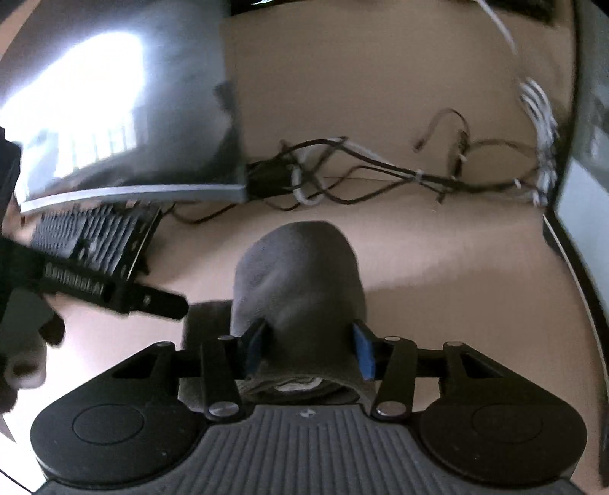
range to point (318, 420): 5.3 centimetres
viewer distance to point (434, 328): 20.6 centimetres
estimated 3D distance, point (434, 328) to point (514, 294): 9.8 centimetres
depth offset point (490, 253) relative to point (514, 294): 4.3 centimetres
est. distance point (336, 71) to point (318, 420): 37.9 centimetres
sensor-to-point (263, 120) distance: 37.9 centimetres
